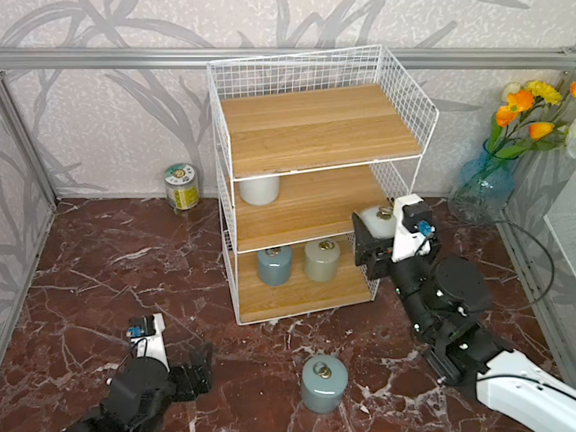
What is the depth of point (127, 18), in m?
0.919
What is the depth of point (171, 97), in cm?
105.7
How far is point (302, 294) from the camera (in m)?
1.036
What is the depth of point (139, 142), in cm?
114.8
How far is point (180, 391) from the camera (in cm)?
72.0
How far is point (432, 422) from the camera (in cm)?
87.1
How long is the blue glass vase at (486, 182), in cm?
21.7
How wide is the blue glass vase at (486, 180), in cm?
11.6
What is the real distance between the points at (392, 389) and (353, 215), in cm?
38.5
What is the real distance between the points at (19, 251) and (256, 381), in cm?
65.4
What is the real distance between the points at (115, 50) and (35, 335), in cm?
60.5
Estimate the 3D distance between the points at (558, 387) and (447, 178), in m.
0.808
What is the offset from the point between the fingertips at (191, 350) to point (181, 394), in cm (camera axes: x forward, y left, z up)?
-9.3, 0.1, -4.6
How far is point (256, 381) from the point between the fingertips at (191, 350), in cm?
17.7
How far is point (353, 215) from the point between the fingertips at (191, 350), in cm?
35.5
